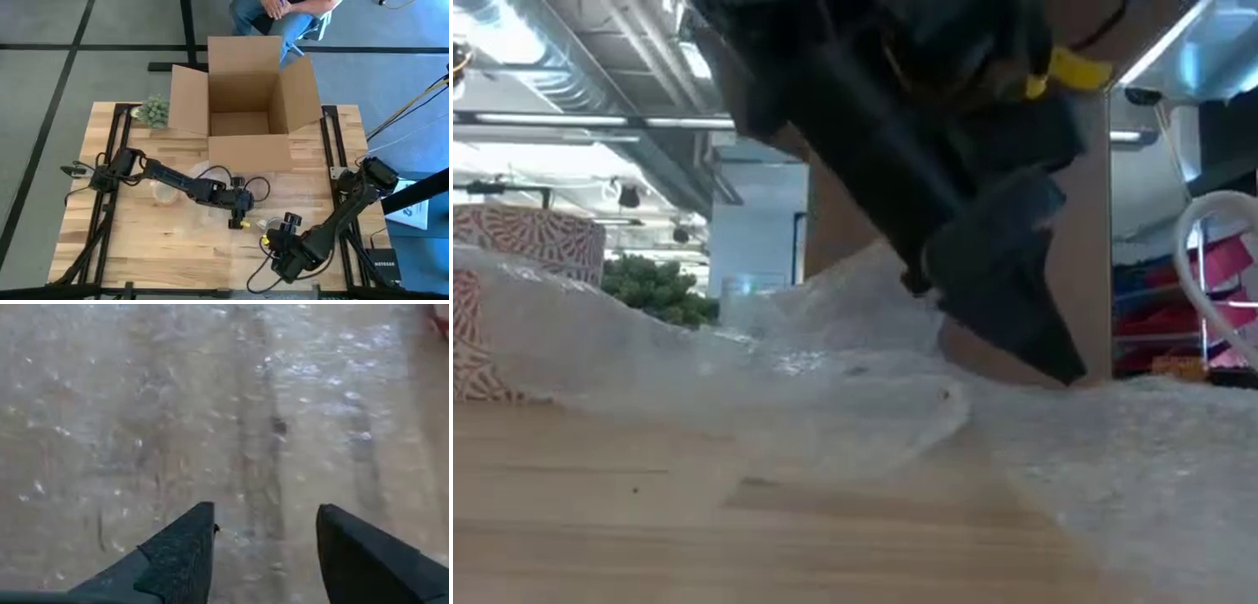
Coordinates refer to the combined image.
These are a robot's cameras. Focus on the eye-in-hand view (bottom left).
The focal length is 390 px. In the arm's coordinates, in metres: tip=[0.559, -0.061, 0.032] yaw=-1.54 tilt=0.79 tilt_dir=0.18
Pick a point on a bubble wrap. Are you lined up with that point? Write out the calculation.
Bubble wrap: at (241, 391)
Spot straight below the gripper: (273, 540)
Error right in the image ≈ -0.010 m
Error up in the image ≈ 0.058 m
Image right, in the arm's axes = (cos(yaw), sin(yaw)) = (cos(-1.54), sin(-1.54)) = (0.031, -1.000)
Image up, in the arm's axes = (-sin(yaw), cos(yaw)) = (1.000, 0.031)
Move = error right × image right + error up × image up = -0.010 × (0.031, -1.000) + 0.058 × (1.000, 0.031) = (0.058, 0.012) m
New position = tip + move = (0.559, -0.061) + (0.058, 0.012) = (0.617, -0.049) m
Distance to move = √(0.058² + 0.012²) = 0.059 m
Lined up (within 0.02 m)? 0.059 ≥ 0.02, so no
